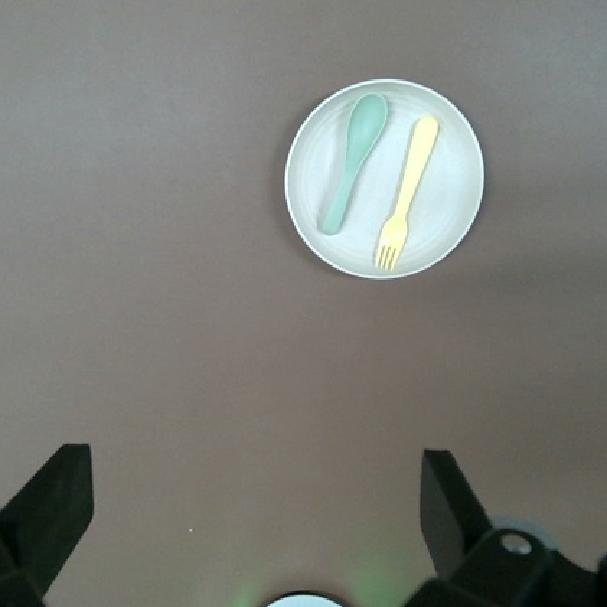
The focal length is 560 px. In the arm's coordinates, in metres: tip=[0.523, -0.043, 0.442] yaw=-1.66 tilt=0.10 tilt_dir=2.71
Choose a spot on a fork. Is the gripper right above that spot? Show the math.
Fork: pixel (392, 238)
Spot straight below the gripper: (297, 253)
Offset right in the picture ≈ 0.101 m
Offset up in the picture ≈ 0.016 m
Picture right, in the arm's axes = (cos(yaw), sin(yaw)) = (cos(-1.66), sin(-1.66)) = (-0.089, -0.996)
Picture up, in the arm's axes = (-sin(yaw), cos(yaw)) = (0.996, -0.089)
Move = offset right · picture right + offset up · picture up = 0.101 · (-0.089, -0.996) + 0.016 · (0.996, -0.089) = (0.007, -0.102) m
Goal = tip + move = (0.523, -0.043) + (0.007, -0.102) = (0.530, -0.145) m
Length of the move = √(0.007² + (-0.102)²) = 0.102 m
Lined up (within 0.02 m)? 0.102 ≥ 0.02, so no
